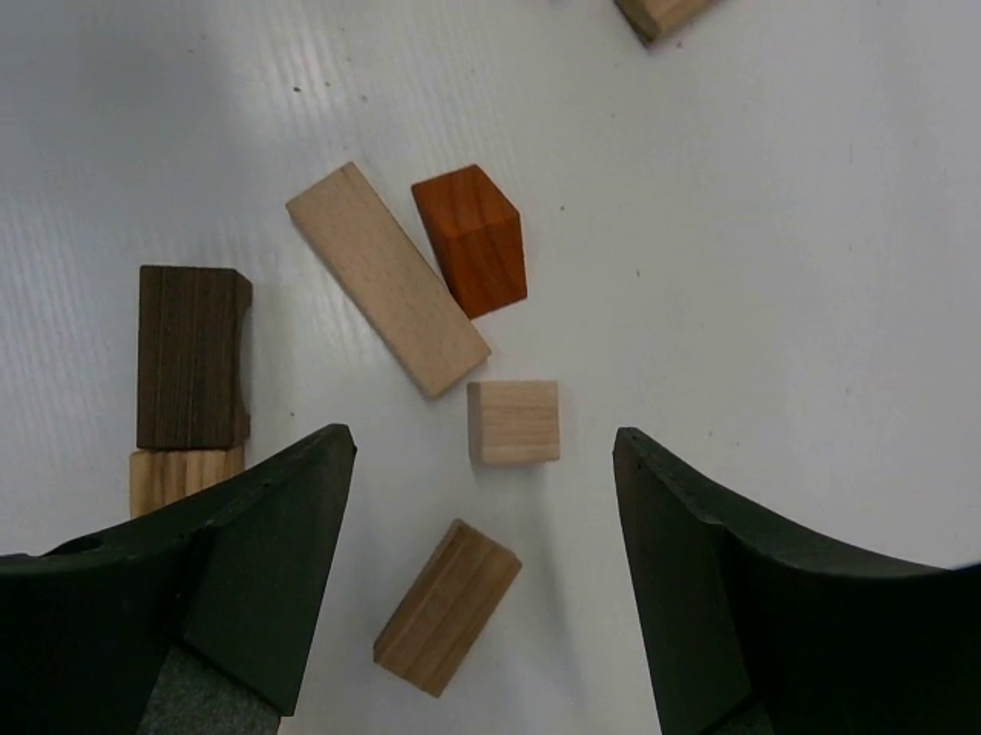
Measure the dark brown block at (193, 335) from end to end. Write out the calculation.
Physical size ≈ 5.9 cm
Edges: (192, 449), (195, 269)
Size in the image = √((195 - 192)² + (449 - 269)²) = 180 px
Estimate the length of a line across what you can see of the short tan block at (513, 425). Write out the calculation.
Physical size ≈ 3.0 cm
Edges: (513, 382), (513, 464)
Size in the image = 464 - 382 = 82 px
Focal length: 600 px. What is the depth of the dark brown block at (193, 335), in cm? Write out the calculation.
Distance from the camera = focal length × physical size / size in the image = 600 × 5.9 / 180 = 19.7 cm
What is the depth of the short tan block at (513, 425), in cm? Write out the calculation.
Distance from the camera = focal length × physical size / size in the image = 600 × 3.0 / 82 = 22.0 cm
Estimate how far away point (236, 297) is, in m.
0.200
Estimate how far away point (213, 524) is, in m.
0.084
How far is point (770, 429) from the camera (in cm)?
27.4
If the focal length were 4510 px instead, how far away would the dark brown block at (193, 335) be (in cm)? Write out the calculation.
Distance from the camera = focal length × physical size / size in the image = 4510 × 5.9 / 180 = 147.8 cm
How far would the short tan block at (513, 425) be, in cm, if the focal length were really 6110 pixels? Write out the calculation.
Distance from the camera = focal length × physical size / size in the image = 6110 × 3.0 / 82 = 223.5 cm
